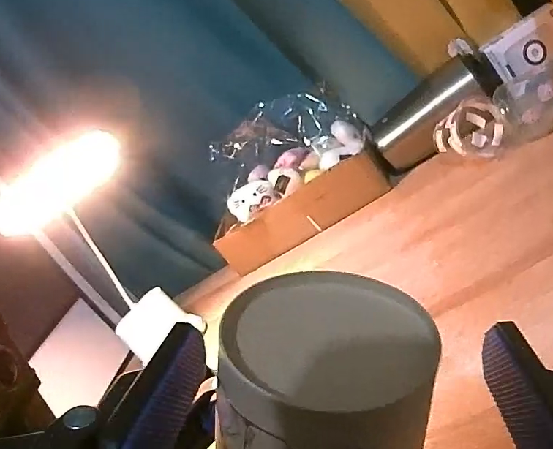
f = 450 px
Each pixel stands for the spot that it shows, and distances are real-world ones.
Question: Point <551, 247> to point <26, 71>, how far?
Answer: 75 centimetres

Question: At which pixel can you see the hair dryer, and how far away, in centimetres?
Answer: I'd need a view that shows the hair dryer, and this one doesn't.

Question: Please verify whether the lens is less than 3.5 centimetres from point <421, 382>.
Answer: no

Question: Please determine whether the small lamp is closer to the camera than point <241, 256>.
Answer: yes

